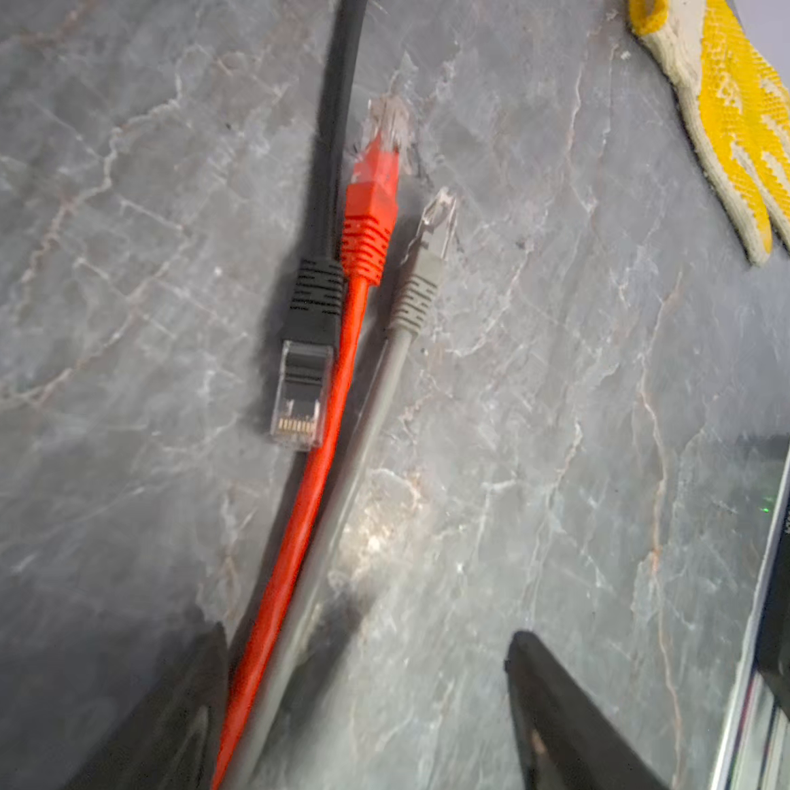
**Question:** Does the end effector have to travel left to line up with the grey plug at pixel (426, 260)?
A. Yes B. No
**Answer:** B

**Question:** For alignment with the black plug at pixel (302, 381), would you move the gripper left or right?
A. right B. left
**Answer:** B

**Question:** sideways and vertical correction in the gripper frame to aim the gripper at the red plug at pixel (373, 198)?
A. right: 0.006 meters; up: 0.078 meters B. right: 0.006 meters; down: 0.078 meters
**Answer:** A

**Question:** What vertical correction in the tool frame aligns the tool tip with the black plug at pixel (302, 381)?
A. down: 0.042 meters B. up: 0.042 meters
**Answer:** B

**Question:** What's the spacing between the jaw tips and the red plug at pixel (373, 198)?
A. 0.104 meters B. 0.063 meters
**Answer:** A

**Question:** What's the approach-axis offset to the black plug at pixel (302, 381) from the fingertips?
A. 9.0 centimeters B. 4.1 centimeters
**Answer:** B

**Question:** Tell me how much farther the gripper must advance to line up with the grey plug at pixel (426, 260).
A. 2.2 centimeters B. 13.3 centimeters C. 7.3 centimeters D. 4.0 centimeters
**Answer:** C

